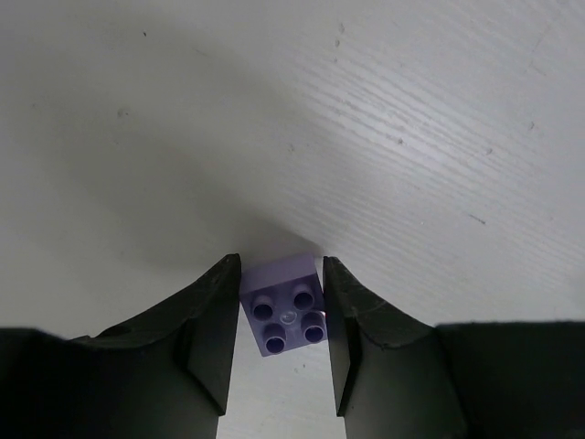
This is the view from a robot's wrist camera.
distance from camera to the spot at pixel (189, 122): 13.1 centimetres
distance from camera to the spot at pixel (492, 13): 13.1 centimetres
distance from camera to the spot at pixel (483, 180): 15.2 centimetres
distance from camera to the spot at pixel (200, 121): 13.2 centimetres
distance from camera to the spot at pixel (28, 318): 14.9 centimetres
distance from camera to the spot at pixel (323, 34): 12.7 centimetres
